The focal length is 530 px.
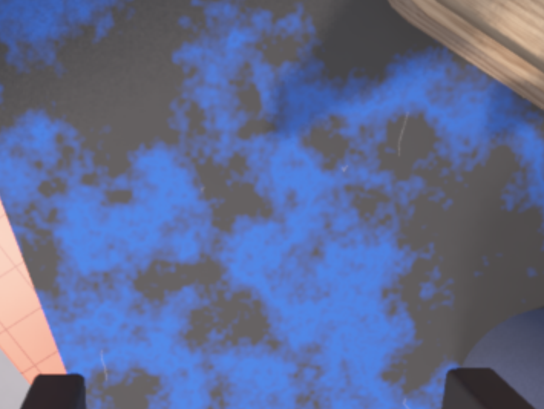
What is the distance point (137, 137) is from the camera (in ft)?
0.774

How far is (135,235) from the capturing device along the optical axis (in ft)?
0.806

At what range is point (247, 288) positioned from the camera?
263 mm

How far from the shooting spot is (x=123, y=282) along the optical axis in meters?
0.249

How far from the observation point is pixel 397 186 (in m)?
0.266

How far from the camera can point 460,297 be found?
0.286 metres

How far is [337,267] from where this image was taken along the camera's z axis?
269 millimetres

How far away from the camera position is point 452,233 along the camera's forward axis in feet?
0.909

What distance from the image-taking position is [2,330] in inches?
9.66
